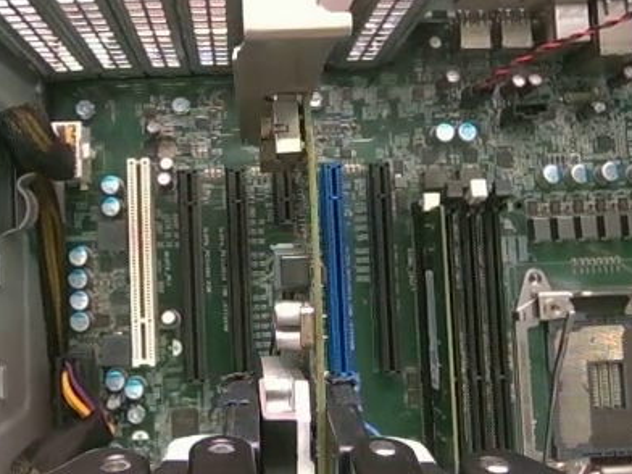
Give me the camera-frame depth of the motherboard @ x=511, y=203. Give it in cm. About 28.6 centimeters from the camera.
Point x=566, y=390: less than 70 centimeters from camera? Yes.
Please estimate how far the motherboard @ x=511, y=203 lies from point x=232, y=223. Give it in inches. 4.8 inches
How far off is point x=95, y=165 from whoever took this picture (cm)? Point x=95, y=165 sits about 26.4 centimeters away.
